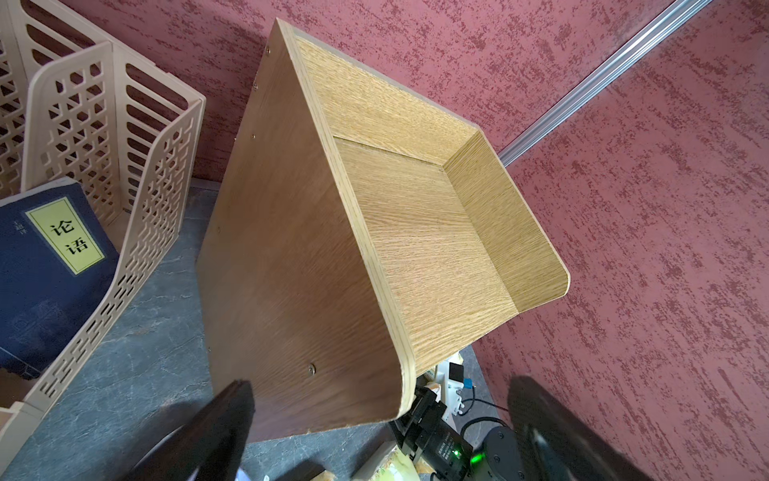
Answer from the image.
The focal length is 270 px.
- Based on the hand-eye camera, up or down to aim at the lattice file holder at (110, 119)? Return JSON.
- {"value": "up"}
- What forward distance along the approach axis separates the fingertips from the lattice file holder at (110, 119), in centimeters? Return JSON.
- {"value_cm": 26.1}
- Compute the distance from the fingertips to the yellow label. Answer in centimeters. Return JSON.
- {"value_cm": 38.0}
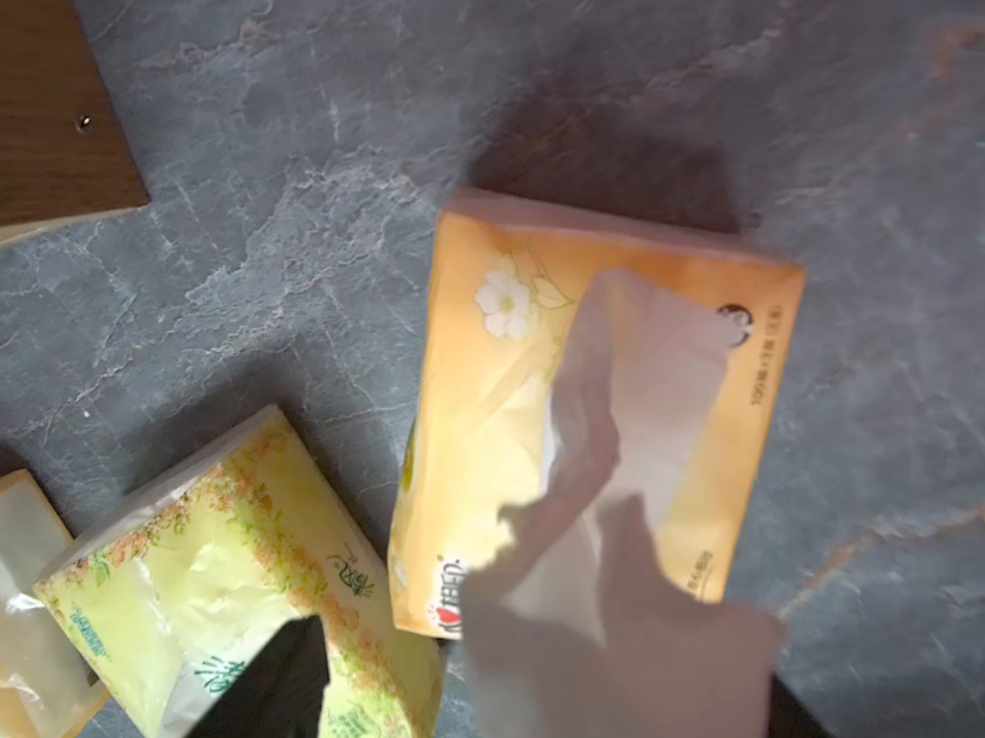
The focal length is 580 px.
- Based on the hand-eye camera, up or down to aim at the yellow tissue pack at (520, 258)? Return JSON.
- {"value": "up"}
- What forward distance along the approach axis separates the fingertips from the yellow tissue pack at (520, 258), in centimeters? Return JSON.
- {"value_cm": 7.1}
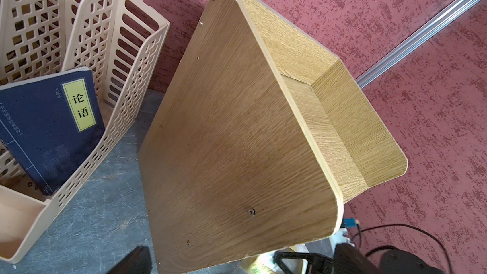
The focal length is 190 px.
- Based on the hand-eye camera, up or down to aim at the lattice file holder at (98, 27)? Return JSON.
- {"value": "up"}
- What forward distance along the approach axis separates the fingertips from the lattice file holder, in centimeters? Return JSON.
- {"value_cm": 30.9}
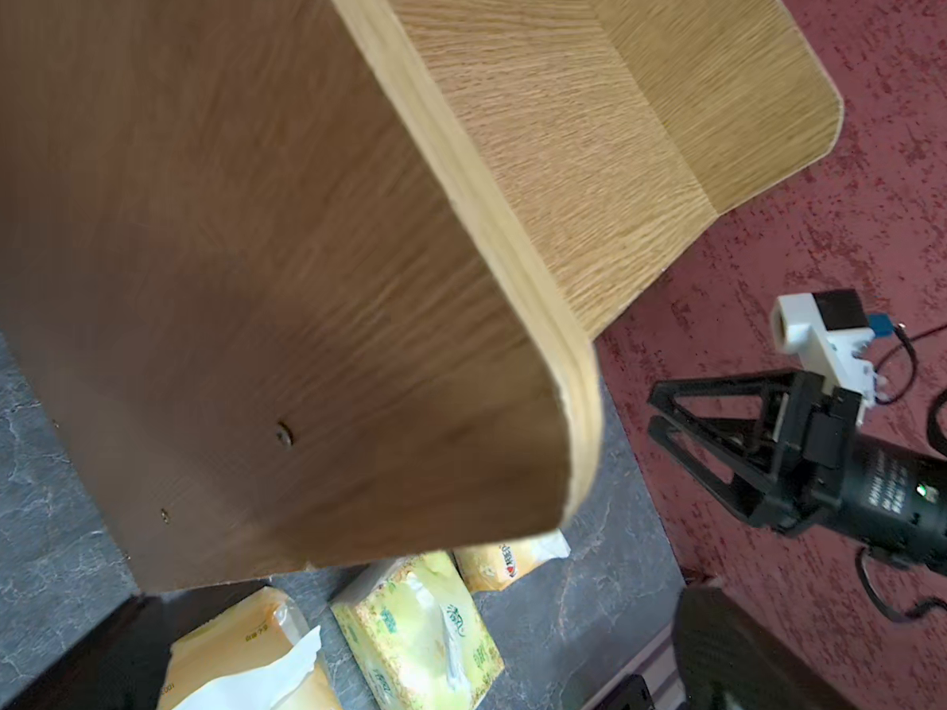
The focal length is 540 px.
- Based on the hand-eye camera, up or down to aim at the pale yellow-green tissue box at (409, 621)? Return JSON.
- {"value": "down"}
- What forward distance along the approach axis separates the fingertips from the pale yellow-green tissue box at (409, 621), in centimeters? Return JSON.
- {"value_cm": 20.4}
